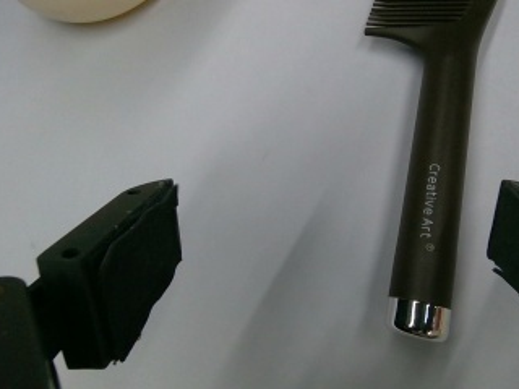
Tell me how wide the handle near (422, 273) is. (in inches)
~0.7 inches
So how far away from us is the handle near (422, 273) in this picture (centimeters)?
~10.8 centimeters
